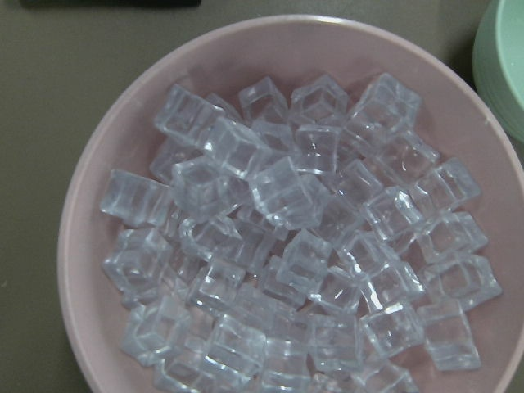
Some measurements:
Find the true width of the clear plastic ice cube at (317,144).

2.0 centimeters

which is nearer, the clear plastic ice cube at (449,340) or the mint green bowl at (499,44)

the clear plastic ice cube

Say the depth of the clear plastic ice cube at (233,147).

17.6 centimeters

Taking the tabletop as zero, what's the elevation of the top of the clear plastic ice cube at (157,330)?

7.3 centimeters

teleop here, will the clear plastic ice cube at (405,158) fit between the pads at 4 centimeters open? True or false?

true

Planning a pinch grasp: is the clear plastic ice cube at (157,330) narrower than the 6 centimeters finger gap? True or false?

true

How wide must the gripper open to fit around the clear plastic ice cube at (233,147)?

2.9 centimeters

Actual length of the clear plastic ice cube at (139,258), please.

3.6 centimeters

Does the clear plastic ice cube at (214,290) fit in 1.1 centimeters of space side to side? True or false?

false

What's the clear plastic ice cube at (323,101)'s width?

2.9 centimeters

